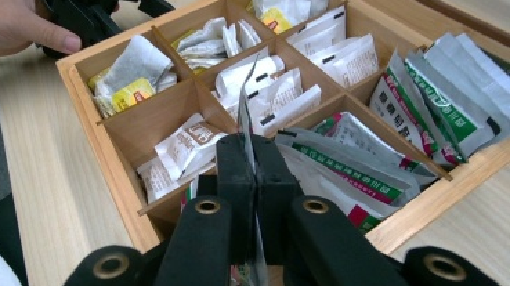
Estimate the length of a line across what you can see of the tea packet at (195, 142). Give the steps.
Physical size ≈ 4.3 cm
Opposite edges: (166, 167), (215, 127)
Size in the image = √((215 − 166)² + (167 − 127)²) = 63 px
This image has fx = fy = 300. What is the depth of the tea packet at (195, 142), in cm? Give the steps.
Depth = focal length × physical size / size in the image = 300 × 4.3 / 63 = 20.5 cm
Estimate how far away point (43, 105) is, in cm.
30.8
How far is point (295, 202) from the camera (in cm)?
7.3
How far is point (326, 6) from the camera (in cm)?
25.1
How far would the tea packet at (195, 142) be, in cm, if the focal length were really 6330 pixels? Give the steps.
Depth = focal length × physical size / size in the image = 6330 × 4.3 / 63 = 432.0 cm
